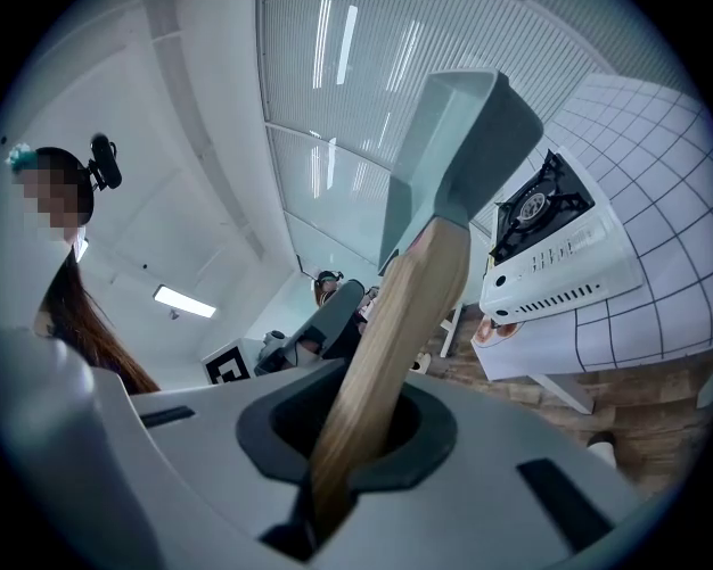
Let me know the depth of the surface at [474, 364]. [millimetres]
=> Around 1082 mm.
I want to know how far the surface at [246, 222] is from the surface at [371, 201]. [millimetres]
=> Around 2844 mm.
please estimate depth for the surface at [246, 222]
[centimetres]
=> Around 288.6 cm.
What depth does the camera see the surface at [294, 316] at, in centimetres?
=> Around 369.8 cm.
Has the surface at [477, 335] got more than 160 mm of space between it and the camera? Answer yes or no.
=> Yes.
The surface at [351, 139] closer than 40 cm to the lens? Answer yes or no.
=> No.
